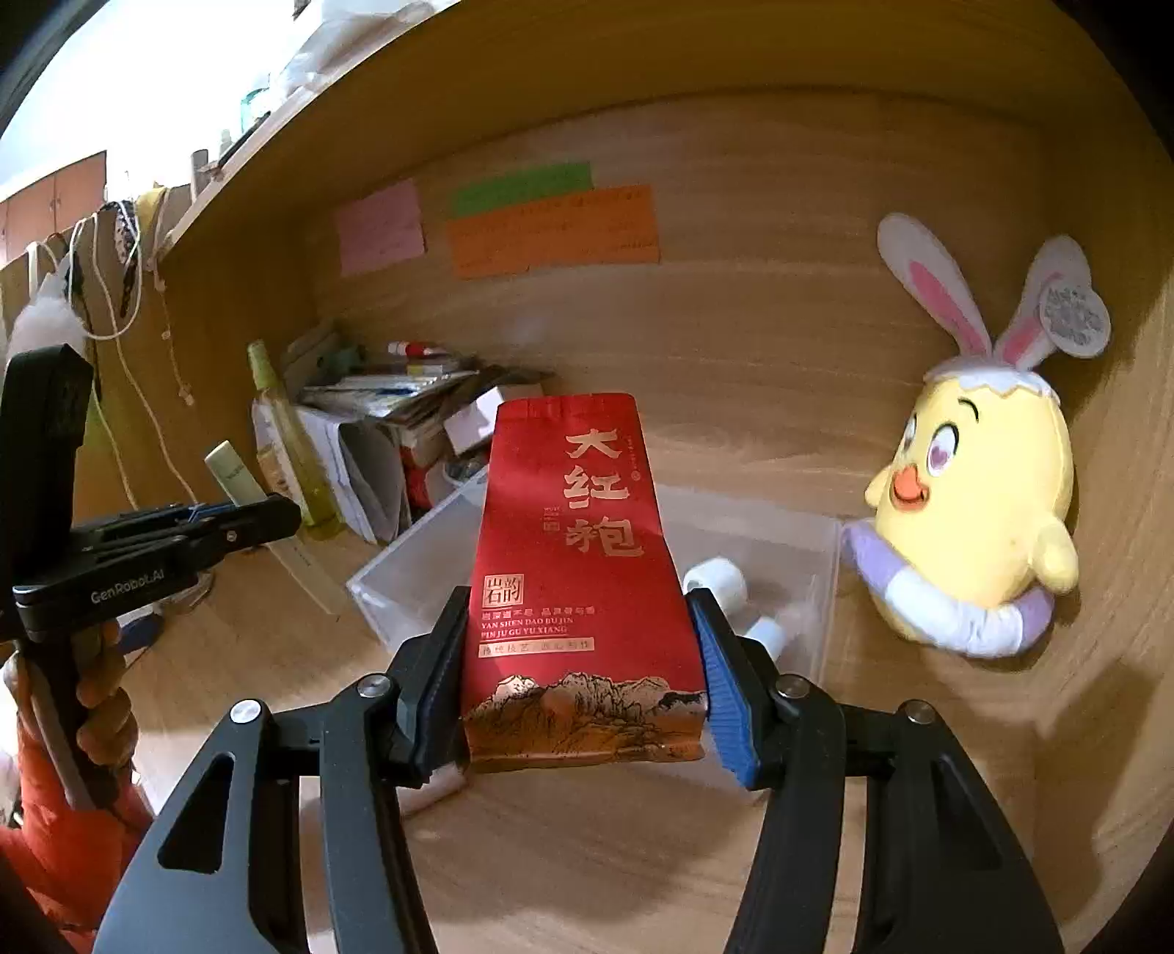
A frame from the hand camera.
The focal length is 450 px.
Input: What gripper opening do I need for the red packet at (580,643)?
a) 29 millimetres
b) 52 millimetres
Output: b)
Input: how far between the red packet at (580,643) and the yellow bunny plush at (963,555)
a) 30 millimetres
b) 210 millimetres
c) 57 millimetres
d) 110 millimetres
Output: b)
